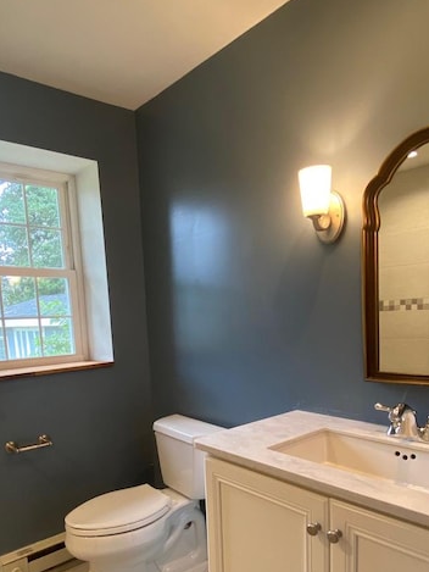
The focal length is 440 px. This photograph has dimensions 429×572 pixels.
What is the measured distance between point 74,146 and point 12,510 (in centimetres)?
184

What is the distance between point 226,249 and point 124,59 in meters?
0.93

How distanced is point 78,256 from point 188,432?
1.21 metres

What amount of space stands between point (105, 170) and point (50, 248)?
513 millimetres

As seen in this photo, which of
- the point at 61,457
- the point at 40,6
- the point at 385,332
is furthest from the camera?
the point at 61,457

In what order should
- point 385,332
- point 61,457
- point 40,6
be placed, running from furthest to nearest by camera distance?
point 61,457, point 40,6, point 385,332

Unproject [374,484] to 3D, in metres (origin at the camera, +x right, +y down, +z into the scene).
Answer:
(0.38, 0.47, 0.98)

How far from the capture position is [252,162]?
1.97m

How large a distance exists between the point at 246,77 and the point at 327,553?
5.91ft

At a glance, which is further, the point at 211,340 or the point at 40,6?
the point at 211,340

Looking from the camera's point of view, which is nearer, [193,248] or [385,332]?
[385,332]

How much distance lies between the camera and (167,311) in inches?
95.7

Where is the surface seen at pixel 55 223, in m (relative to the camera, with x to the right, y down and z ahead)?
(-0.90, -0.32, 2.54)

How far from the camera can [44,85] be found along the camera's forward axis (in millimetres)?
2288

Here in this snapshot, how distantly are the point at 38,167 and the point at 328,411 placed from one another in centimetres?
193

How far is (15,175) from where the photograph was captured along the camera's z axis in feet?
7.89

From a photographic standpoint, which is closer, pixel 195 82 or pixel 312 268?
pixel 312 268

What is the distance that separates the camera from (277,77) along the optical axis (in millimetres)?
1896

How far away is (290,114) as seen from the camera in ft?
6.04

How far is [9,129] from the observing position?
215 centimetres

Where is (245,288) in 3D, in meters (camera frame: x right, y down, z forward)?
(0.13, 0.03, 1.98)

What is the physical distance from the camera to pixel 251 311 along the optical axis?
195 centimetres

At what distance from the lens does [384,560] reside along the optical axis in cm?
88
